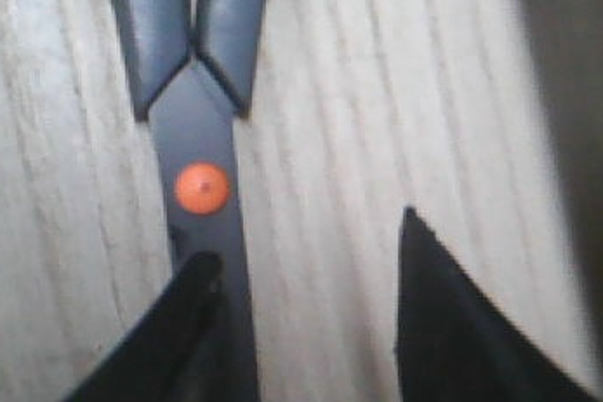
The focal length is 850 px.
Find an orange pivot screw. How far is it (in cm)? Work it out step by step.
Location: (202, 188)
Edges: (178, 176), (226, 200)
Apparent span = √((226 - 178)² + (200 - 176)²) = 54 px
True span ≈ 1.0 cm
Depth = focal length · true span / apparent span = 850 · 1.0 / 54 = 15.7 cm
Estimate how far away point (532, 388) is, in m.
0.078
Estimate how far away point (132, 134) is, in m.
0.166
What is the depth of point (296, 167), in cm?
17.5
